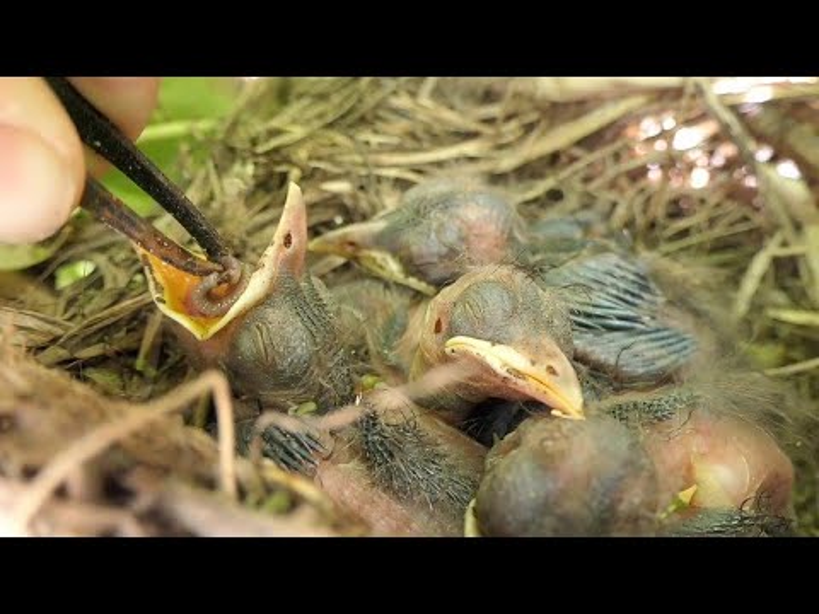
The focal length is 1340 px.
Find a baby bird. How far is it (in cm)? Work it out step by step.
Position in the image: (430, 236)
Edges: (311, 249), (521, 220)
Size in pixels = sqrt((521 - 311)^2 + (249 - 220)^2) = 212 px
Physical size: about 3.2 cm
Depth = focal length * physical size / size in pixels = 1340 * 3.2 / 212 = 20.2 cm
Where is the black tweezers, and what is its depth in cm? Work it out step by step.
Position in the image: (147, 183)
Edges: (46, 77), (209, 273)
Size in pixels = sqrt((209 - 46)^2 + (273 - 77)^2) = 255 px
Physical size: about 3.1 cm
Depth = focal length * physical size / size in pixels = 1340 * 3.1 / 255 = 16.3 cm
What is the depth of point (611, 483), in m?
0.15
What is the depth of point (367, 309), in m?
0.20
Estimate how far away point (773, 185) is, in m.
0.23
